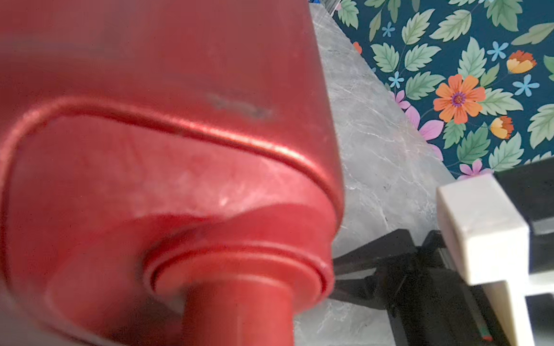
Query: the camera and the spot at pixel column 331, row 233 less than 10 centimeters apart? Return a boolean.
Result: True
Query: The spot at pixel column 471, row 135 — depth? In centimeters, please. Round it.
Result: 67
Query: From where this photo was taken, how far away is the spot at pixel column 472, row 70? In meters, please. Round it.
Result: 0.65
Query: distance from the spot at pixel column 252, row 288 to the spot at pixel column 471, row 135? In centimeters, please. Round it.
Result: 72
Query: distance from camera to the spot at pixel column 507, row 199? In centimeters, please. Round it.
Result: 14
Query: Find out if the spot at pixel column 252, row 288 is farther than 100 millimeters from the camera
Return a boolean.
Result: False
